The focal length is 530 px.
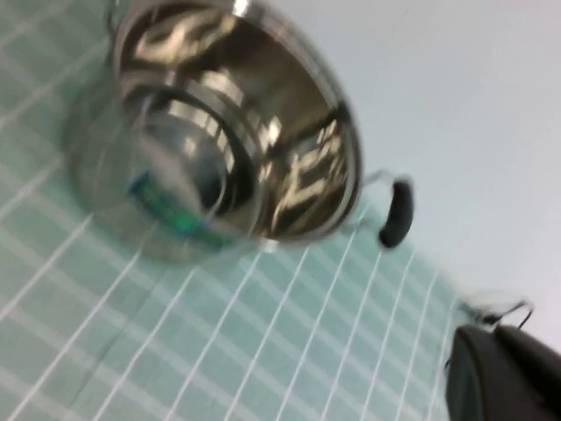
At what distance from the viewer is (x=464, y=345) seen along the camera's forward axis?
10.8 cm

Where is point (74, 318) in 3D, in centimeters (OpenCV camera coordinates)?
(-15.2, 7.2, 40.1)

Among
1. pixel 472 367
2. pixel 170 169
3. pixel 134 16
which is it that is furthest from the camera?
pixel 170 169

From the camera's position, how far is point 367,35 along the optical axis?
54.7 cm

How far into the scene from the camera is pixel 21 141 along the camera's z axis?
1.378ft

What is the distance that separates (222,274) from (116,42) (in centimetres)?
23.4

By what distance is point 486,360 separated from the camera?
0.098 m

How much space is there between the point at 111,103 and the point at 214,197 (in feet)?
0.593

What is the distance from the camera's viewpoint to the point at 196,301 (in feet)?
1.559

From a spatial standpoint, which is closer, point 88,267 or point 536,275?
point 88,267

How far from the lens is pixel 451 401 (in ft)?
0.381

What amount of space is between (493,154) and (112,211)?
41.0 cm

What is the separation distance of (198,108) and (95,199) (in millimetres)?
157

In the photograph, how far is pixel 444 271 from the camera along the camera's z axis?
74.7cm

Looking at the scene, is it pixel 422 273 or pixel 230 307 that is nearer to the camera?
pixel 230 307

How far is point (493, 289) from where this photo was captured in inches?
29.01

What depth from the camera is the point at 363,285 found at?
0.636 meters

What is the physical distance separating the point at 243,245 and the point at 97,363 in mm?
140

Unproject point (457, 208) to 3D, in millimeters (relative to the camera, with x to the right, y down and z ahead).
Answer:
(220, -17, 661)

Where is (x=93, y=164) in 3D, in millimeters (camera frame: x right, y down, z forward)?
(-138, -43, 397)

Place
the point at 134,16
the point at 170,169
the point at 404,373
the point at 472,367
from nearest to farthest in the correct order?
1. the point at 472,367
2. the point at 134,16
3. the point at 170,169
4. the point at 404,373

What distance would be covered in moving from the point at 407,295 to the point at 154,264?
360mm

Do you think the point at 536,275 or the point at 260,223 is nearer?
the point at 260,223
